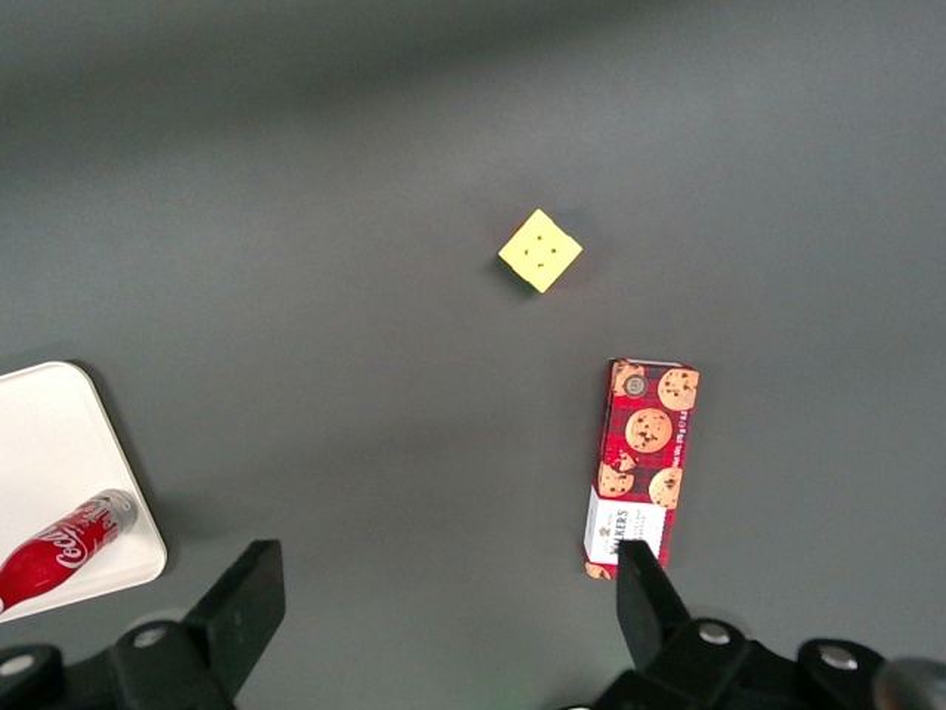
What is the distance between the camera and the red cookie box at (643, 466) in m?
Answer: 0.589 metres
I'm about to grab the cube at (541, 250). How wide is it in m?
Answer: 0.058 metres
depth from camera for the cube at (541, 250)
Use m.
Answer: 0.529 metres
